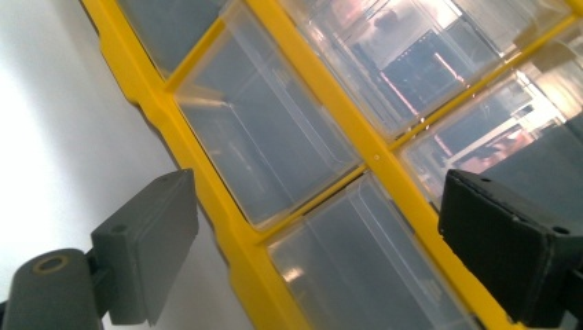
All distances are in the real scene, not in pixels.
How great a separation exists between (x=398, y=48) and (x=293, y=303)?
0.484ft

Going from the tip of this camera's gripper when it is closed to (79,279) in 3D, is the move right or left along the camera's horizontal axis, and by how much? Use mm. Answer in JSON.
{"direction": "left", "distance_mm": 47}

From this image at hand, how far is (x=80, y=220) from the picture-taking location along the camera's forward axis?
13.6 centimetres

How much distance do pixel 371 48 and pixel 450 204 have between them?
92 millimetres

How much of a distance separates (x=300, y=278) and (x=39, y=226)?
0.420ft

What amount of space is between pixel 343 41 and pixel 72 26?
0.192 meters

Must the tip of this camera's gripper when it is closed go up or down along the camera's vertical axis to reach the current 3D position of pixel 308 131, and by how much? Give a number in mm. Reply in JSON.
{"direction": "up", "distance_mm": 24}

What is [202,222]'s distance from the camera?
0.189 metres

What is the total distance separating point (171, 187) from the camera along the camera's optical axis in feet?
0.271

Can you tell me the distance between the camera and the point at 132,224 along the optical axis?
0.212 feet

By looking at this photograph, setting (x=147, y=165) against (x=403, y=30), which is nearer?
(x=403, y=30)

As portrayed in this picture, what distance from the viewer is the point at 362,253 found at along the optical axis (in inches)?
6.16

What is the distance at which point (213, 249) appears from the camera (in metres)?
0.184

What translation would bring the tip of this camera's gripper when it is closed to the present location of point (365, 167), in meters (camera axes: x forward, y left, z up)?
(0.033, -0.027, 0.005)

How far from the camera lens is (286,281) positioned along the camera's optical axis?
6.98 inches

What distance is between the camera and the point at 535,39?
0.395 ft

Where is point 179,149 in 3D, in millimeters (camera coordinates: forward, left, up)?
(193, 72, 10)

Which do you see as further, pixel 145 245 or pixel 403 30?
pixel 403 30

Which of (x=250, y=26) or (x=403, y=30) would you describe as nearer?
(x=403, y=30)

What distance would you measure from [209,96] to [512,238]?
0.173 m

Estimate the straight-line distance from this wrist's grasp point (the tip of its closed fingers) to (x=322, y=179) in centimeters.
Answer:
4.5

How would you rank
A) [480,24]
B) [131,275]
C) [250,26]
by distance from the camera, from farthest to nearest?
[250,26] > [480,24] > [131,275]

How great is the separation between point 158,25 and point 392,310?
0.232 meters

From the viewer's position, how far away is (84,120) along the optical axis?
170mm

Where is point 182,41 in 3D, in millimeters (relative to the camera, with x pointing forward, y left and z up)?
(199, 73, 82)

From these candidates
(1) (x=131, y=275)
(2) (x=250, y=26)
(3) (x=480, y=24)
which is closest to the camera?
(1) (x=131, y=275)

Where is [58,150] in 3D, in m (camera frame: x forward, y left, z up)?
(0.148, 0.116, 0.007)
